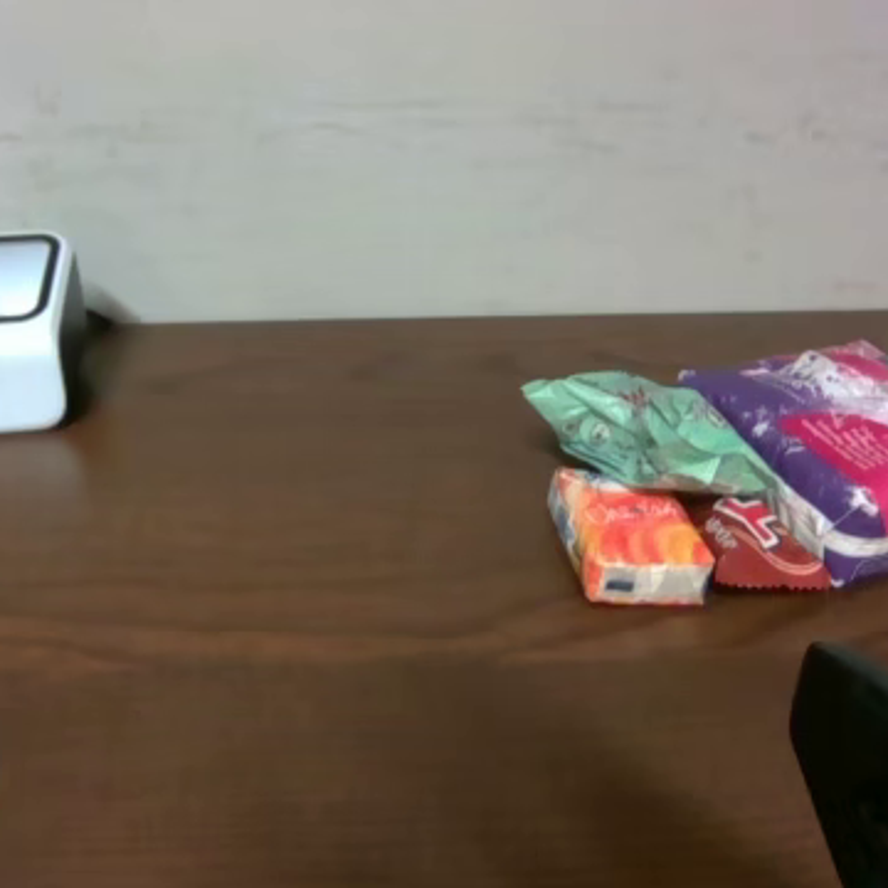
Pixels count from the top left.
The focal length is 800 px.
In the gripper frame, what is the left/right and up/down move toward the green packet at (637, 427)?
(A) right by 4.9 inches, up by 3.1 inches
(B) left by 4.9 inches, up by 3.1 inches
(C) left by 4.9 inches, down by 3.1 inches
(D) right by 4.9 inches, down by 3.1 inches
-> (D)
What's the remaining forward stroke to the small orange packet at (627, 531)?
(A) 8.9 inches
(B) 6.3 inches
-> (A)
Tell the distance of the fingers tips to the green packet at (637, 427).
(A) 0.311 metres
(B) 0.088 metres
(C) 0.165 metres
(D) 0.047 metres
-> (A)
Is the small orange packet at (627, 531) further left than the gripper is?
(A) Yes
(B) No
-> (B)
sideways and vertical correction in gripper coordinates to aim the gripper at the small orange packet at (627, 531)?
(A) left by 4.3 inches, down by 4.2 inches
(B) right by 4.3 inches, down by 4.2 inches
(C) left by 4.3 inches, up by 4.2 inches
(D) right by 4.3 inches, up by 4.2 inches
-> (B)
